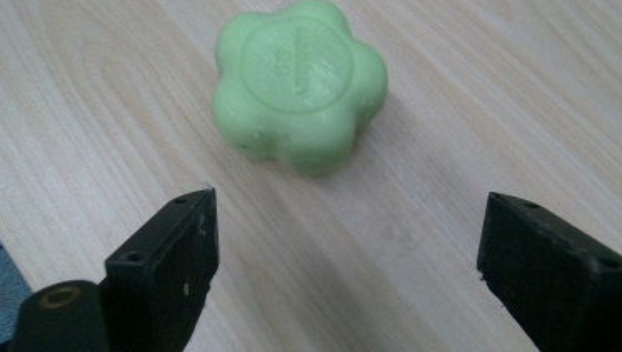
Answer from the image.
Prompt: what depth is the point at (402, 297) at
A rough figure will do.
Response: It's 140 millimetres away.

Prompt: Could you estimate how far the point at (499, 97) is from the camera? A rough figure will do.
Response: I'd estimate 165 millimetres.

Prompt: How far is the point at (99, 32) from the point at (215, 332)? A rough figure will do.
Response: It's about 139 millimetres.

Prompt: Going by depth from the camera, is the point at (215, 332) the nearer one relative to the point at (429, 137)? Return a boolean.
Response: True

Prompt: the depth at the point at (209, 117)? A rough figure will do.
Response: Close to 154 millimetres.

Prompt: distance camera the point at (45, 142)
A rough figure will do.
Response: Roughly 148 millimetres from the viewpoint.

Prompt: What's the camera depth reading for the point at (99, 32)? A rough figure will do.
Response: The depth is 162 millimetres.

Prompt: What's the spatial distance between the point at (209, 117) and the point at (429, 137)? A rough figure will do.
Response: That's roughly 95 millimetres.

